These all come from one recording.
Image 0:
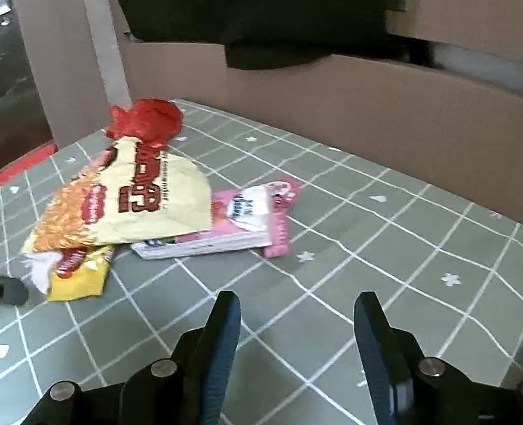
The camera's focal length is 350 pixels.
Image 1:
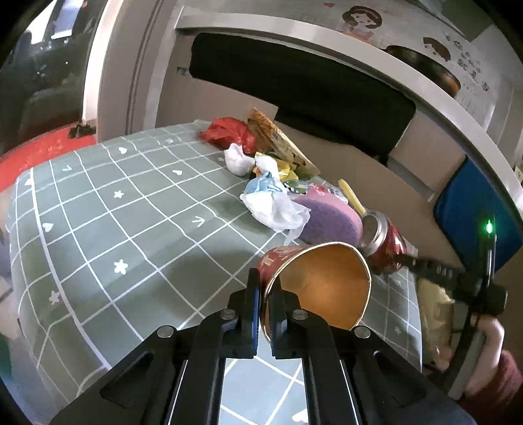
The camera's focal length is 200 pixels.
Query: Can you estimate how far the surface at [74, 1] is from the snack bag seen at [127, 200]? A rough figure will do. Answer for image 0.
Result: 743 mm
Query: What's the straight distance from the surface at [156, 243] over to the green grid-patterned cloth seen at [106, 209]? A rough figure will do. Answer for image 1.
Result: 77 mm
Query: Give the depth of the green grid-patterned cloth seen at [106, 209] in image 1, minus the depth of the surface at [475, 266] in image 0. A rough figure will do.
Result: -54 mm
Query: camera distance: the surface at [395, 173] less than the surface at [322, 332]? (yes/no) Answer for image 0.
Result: No
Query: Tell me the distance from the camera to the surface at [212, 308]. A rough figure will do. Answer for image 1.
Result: 147 mm
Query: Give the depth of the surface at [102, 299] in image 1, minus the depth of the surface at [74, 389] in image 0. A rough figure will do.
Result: 39 mm
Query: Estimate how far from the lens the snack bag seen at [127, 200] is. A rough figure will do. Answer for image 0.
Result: 276 mm
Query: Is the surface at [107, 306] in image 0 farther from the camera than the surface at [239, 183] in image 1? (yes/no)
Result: No
